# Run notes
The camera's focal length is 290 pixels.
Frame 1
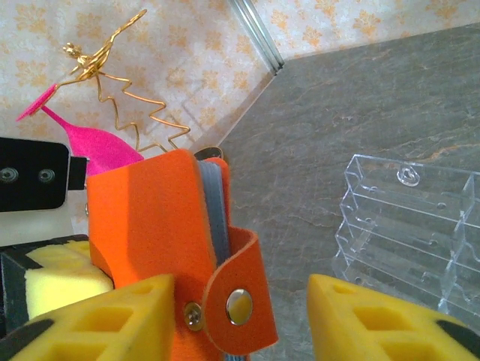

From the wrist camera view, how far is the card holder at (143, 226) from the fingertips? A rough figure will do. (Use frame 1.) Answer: 4 cm.
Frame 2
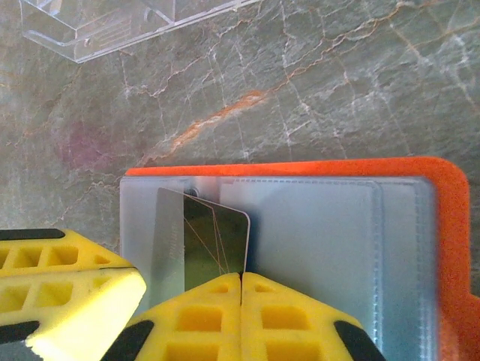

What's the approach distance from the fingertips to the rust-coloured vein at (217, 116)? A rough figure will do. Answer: 5 cm.
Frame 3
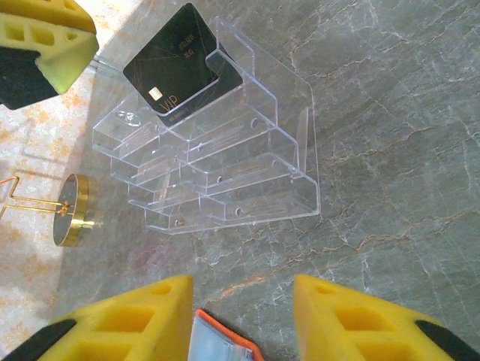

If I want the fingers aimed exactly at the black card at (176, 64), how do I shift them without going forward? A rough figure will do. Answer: 4 cm left / 6 cm up.
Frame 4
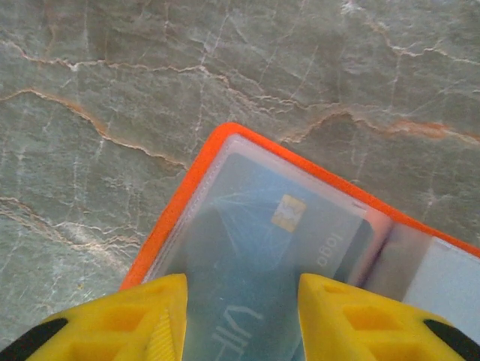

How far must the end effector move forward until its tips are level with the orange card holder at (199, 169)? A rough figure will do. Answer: 3 cm.
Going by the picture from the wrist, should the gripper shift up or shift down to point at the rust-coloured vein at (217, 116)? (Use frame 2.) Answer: Up.
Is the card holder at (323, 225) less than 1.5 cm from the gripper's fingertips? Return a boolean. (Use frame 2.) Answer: False
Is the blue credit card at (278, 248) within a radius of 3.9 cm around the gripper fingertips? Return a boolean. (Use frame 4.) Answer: True
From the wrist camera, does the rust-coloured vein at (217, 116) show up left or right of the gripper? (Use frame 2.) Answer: Left.
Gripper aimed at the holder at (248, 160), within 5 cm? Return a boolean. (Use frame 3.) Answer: True
